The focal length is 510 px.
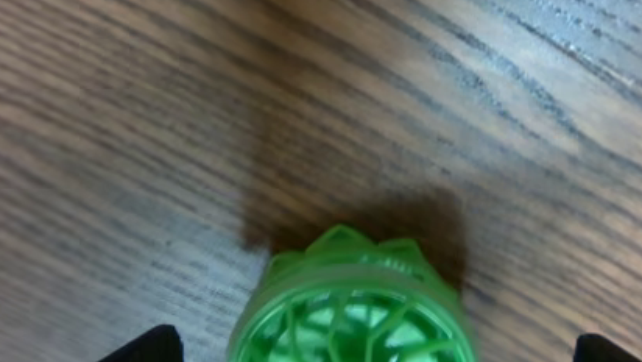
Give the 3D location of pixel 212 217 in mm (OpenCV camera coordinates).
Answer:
(-24, 8, 119)

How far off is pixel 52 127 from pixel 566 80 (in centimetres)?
11.2

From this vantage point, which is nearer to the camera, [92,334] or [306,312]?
[306,312]

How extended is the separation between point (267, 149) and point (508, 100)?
0.175 feet

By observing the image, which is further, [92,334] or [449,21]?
[92,334]

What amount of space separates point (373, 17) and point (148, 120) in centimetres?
5.3

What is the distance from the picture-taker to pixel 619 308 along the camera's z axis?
0.381 feet

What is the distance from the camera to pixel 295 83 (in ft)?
0.355

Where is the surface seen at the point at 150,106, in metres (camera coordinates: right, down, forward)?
(-0.036, -0.016, 0.113)

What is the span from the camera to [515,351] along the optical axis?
0.402 ft

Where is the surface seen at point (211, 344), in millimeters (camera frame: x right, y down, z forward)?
(-27, 40, 130)

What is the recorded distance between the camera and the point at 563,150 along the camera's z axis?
0.106m

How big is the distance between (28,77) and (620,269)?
0.458ft

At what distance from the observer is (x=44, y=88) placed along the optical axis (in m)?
0.114

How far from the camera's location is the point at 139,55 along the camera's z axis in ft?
0.361

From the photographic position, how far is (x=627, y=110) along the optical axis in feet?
0.336

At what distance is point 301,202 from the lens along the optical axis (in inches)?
4.57

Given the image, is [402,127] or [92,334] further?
[92,334]

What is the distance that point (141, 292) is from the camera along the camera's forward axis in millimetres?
127
